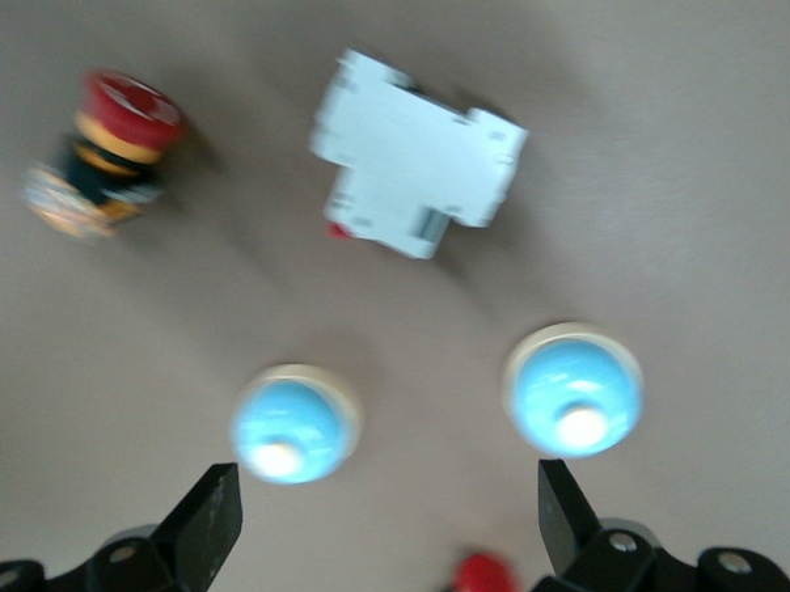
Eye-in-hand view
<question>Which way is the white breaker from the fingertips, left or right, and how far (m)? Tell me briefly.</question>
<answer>About 0.012m to the right, I think.</answer>
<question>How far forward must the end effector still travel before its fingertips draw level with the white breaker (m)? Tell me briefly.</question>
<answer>Around 0.052m forward.</answer>
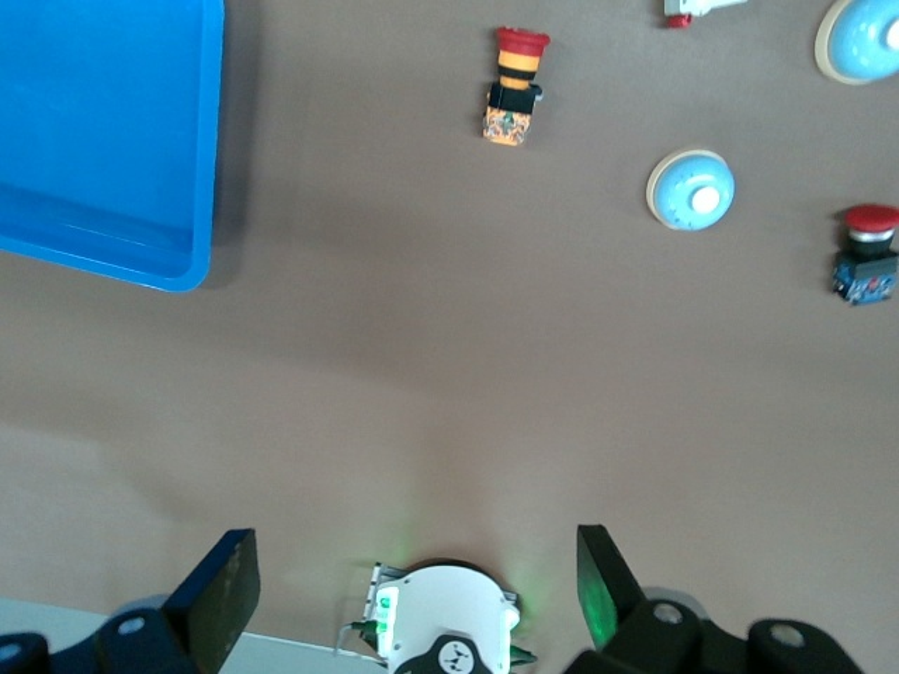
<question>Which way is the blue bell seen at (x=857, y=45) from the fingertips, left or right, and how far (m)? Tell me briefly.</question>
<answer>About 0.291m to the right, I think.</answer>
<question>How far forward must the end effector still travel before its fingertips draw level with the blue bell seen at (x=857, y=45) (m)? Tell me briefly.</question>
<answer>Around 0.233m forward.</answer>
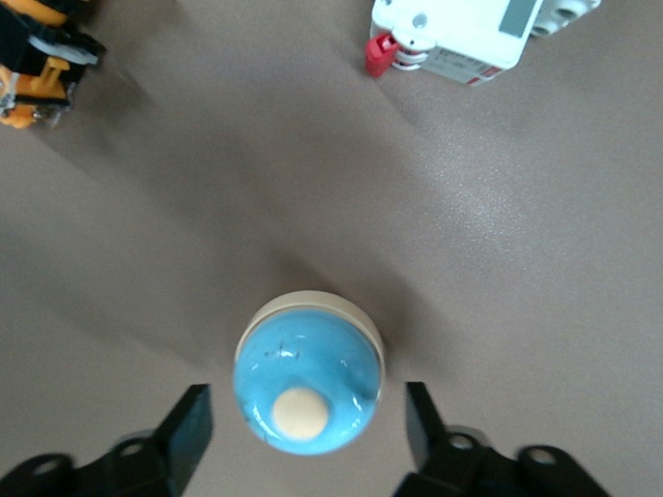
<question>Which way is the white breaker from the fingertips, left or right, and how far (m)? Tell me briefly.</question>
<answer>About 0.048m to the right, I think.</answer>
